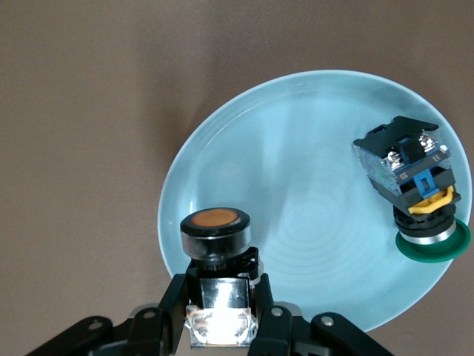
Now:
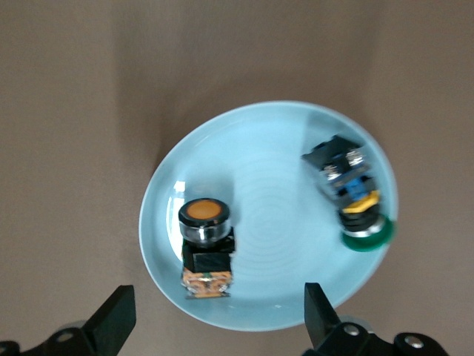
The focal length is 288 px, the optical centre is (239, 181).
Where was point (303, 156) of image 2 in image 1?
[354, 142]
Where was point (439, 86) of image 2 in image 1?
out of view
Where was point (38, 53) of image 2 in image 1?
[47, 14]
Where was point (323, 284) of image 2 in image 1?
[369, 296]
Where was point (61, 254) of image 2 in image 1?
[77, 244]
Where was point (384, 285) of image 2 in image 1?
[446, 302]
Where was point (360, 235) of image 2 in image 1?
[422, 242]
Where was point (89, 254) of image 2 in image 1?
[105, 245]
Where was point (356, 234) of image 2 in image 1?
[418, 240]
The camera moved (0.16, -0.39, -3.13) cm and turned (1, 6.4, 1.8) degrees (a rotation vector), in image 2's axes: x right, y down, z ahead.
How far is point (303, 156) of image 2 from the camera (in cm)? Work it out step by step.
Same point in image 1: (354, 142)
Lens distortion: small
With the camera's turn undone = (354, 142) rotated by (-1, -6.4, -1.8) degrees = (317, 145)
Parallax in x = 317 - 303 = 14 px
Pixels from centre = 317 - 239 = 78 px
Depth = (focal length * move right - pixels from centre * move ahead) / parallax = (288 * 0.16 - 78 * (-3.13)) / 14 = (46.08 - (-244.14)) / 14 = 290.22 / 14 = 20.7 cm
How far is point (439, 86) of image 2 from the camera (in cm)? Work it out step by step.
Same point in image 1: out of view, so can't triangulate
Estimated depth: about 19.9 cm
